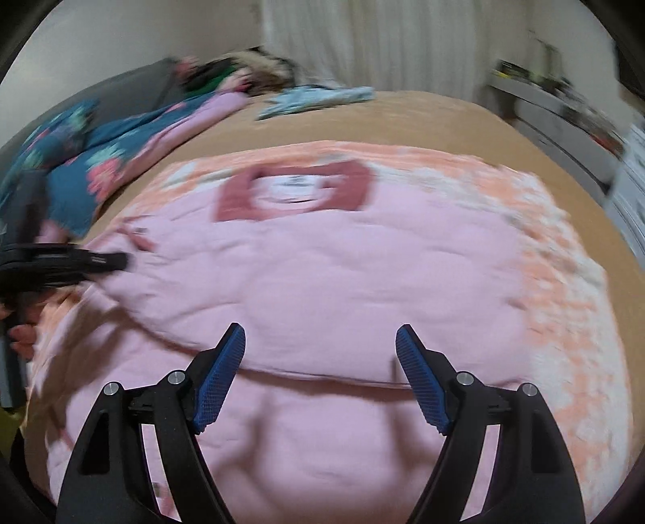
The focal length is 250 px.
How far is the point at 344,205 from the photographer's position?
29.3 centimetres

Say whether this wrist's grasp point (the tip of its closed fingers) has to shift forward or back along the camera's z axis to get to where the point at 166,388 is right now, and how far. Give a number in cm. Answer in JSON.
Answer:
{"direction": "back", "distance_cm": 6.6}

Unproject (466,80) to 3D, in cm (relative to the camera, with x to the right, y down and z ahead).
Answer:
(144.3, -181.8, 161.2)

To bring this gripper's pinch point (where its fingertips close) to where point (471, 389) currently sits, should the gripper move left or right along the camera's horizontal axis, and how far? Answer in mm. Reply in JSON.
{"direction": "right", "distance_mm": 48}

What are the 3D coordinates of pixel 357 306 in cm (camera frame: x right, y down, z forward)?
(2.6, 3.0, 17.4)

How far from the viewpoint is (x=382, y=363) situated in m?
0.144

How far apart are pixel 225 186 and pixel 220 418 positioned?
0.340 m

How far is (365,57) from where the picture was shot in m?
1.730

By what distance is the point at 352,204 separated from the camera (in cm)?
29.2

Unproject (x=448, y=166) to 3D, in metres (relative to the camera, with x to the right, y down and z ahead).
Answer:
(0.229, -0.177, 0.379)

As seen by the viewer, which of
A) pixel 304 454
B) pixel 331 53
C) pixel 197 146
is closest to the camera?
pixel 304 454

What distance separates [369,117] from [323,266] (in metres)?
0.700

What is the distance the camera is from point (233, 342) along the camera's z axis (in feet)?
0.320

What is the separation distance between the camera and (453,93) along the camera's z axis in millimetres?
1769

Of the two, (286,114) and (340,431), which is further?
(286,114)

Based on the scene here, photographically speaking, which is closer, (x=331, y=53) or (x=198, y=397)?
(x=198, y=397)

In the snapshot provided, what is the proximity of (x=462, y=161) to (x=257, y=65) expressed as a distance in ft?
6.706

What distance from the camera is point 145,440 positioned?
12.1cm

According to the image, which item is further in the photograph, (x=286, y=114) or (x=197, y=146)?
(x=286, y=114)

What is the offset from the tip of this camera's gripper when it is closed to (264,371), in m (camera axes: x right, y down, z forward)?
(-0.039, 0.035, 0.023)

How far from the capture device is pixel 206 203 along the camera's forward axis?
1.176 feet

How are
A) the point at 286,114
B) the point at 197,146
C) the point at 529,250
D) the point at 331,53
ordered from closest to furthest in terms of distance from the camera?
the point at 529,250, the point at 197,146, the point at 286,114, the point at 331,53

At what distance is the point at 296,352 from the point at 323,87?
2.447m

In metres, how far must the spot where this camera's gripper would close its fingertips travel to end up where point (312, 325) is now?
0.038

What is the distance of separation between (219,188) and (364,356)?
0.361m

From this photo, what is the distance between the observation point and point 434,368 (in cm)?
7.8

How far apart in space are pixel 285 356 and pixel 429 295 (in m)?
0.115
